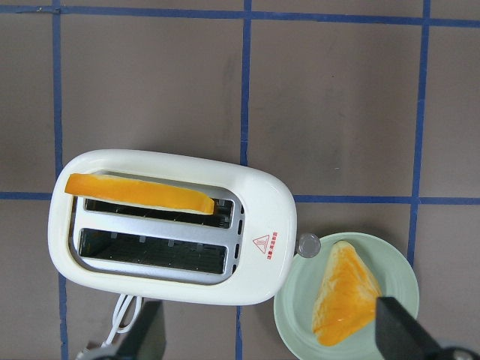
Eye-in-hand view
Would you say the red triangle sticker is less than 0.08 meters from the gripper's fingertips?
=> No.
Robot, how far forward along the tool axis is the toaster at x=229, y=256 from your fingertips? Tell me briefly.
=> 0.16 meters in the pointing direction.
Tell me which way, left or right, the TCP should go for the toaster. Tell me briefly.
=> Confirmed: left.
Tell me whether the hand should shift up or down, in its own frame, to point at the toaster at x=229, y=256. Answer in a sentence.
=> It's down in the gripper's frame.
